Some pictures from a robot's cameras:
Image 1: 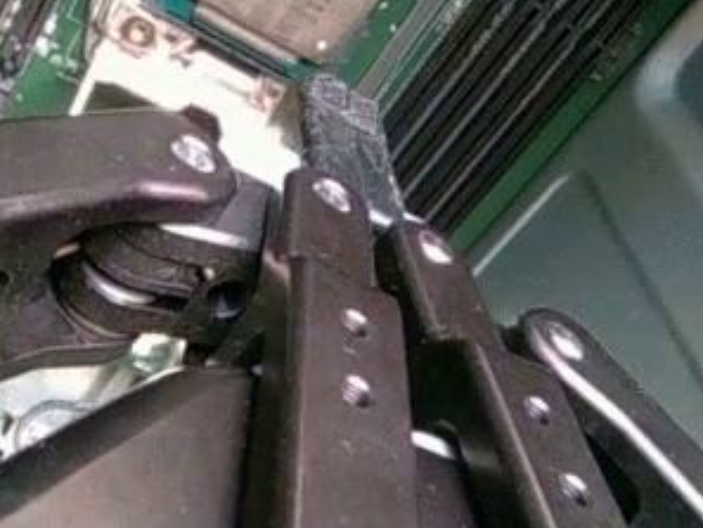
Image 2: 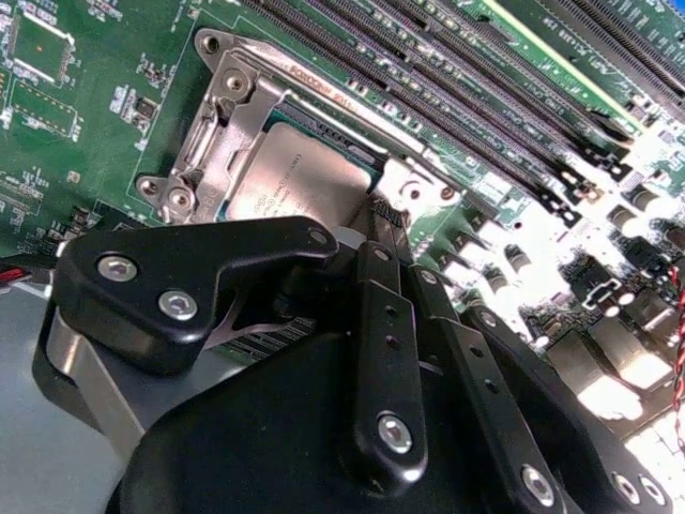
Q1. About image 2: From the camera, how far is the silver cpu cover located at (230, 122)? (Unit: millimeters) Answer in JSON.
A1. {"result_mm": 137}

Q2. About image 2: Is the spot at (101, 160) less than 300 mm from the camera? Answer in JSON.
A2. {"result": true}

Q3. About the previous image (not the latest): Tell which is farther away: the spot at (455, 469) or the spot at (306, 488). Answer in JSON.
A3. {"result": "spot at (455, 469)"}

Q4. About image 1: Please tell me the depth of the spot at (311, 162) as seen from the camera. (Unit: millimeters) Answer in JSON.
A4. {"result_mm": 133}

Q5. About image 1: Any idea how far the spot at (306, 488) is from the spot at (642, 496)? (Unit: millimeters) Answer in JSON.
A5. {"result_mm": 56}

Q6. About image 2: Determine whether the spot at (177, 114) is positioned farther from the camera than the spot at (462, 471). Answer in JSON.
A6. {"result": true}

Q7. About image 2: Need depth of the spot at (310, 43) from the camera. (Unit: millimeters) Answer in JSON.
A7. {"result_mm": 130}

